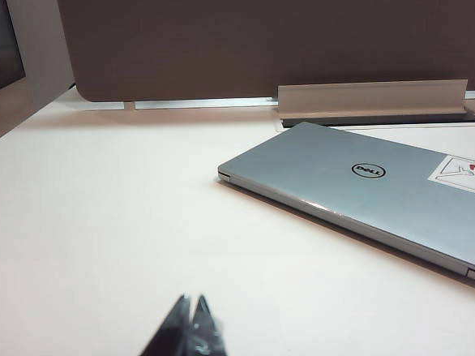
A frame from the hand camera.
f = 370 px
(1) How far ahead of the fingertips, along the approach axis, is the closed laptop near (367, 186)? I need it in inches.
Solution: 12.0 inches.
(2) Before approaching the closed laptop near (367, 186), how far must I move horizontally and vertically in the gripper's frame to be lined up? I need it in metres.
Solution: Right by 0.171 metres / down by 0.157 metres.
